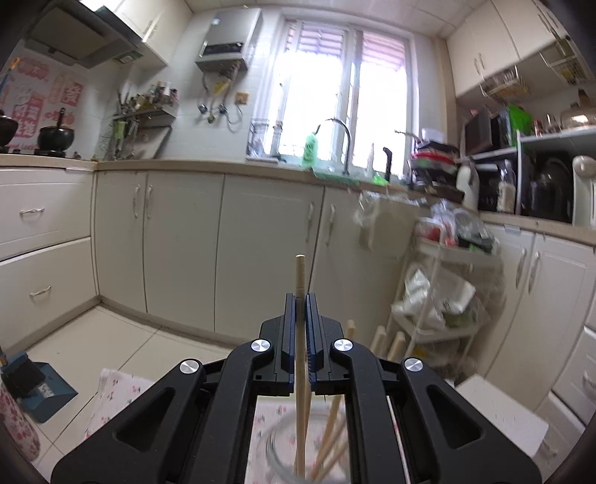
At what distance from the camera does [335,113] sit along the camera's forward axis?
1392mm

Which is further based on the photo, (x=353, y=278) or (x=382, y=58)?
(x=382, y=58)

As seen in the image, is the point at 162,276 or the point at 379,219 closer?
the point at 379,219

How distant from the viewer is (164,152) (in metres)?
1.284

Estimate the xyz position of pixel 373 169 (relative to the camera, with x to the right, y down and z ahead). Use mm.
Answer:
(499, -473, 1376)

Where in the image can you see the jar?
(309, 443)

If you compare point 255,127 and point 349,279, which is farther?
point 255,127

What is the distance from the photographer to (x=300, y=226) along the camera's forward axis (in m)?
0.829

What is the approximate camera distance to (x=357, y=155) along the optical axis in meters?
1.410

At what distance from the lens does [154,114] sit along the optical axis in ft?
3.678

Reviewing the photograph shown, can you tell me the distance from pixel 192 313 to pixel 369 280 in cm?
76.3

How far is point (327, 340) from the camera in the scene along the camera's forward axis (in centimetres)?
8.5

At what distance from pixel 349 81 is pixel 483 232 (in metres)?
1.366

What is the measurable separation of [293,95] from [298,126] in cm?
25.8

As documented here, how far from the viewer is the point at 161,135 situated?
1.224 m

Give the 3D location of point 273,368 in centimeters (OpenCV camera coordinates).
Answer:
(-0.8, 4.4, 7.2)

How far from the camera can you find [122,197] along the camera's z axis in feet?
2.661

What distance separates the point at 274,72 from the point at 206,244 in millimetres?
1335
